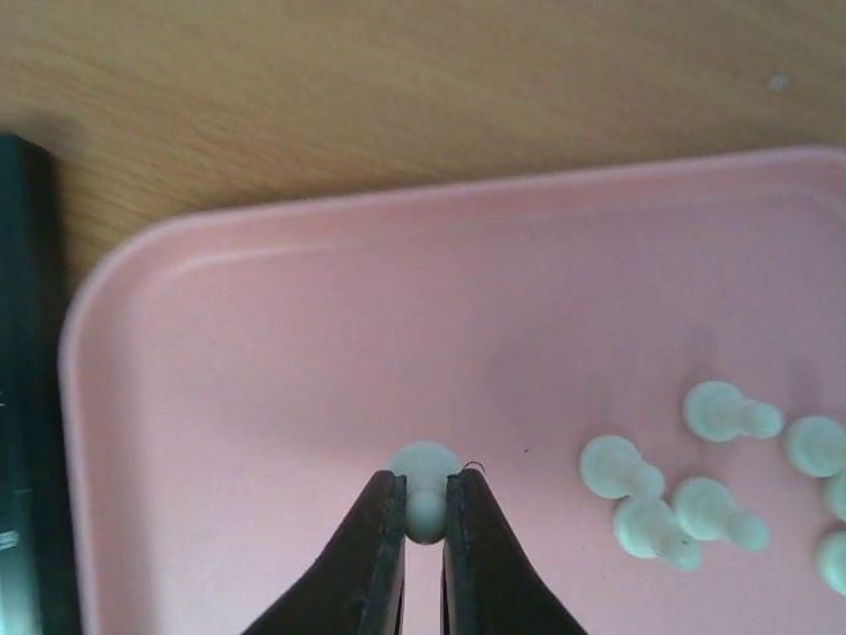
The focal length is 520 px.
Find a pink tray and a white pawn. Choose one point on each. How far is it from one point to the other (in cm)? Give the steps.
Pink tray: pixel (254, 353), depth ≈ 13.4 cm
White pawn: pixel (615, 470), depth ≈ 12.9 cm
Gap across the image ≈ 9.6 cm
Depth gap = 13.4 - 12.9 = 0.5 cm
Straight-line distance = √(gap across the image² + depth gap²) = √(9.6² + 0.5²) = 9.6 cm
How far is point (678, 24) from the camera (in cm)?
14.8
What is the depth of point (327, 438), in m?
0.133
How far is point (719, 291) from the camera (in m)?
0.141
